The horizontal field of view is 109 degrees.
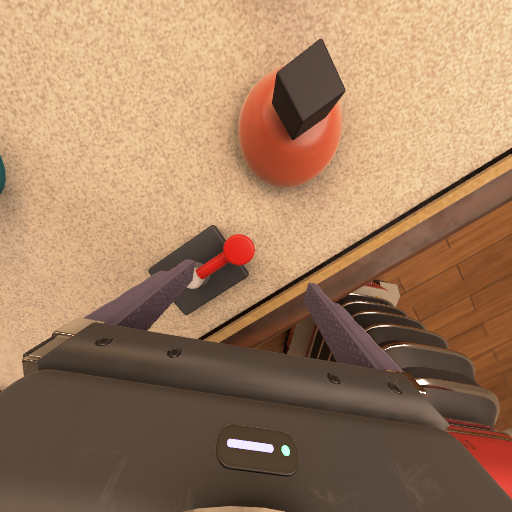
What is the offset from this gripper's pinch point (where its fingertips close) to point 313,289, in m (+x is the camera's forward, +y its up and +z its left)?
(-0.017, -0.006, -0.066)

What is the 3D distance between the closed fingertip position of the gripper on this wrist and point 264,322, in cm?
12.6

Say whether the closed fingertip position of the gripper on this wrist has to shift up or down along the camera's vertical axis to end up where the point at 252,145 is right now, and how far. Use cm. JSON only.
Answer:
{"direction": "up", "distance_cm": 14.8}

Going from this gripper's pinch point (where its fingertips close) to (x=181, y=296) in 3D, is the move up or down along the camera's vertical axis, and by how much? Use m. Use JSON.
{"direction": "down", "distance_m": 0.031}

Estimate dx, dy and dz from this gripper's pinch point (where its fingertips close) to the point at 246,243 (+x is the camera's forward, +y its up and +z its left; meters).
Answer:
(0.006, 0.044, 0.005)

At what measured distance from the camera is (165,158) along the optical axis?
23.1 centimetres

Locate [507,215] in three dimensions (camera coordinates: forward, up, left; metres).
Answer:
(1.023, 0.228, -1.419)

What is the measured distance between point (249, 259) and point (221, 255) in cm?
3.8

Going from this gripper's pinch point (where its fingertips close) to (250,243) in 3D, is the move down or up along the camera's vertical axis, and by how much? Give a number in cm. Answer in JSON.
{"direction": "up", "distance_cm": 4.4}

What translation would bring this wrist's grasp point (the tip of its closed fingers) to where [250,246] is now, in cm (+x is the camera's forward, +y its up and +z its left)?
(0.7, 4.0, 0.1)

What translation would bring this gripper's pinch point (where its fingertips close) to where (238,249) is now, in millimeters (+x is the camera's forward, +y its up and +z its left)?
(8, 37, 15)

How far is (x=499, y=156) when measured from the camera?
0.801 feet

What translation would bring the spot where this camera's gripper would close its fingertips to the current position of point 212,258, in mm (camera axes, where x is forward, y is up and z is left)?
(49, 25, 55)

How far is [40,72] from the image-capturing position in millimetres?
209

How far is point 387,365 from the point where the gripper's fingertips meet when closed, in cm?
13.7

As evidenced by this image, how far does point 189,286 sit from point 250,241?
0.098m

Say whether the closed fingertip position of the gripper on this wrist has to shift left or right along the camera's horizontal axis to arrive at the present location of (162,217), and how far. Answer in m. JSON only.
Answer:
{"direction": "left", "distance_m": 0.122}

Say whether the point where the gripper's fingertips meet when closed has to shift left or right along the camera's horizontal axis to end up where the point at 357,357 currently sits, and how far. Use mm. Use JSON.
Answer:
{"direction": "right", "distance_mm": 65}

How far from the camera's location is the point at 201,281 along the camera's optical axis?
23.6cm
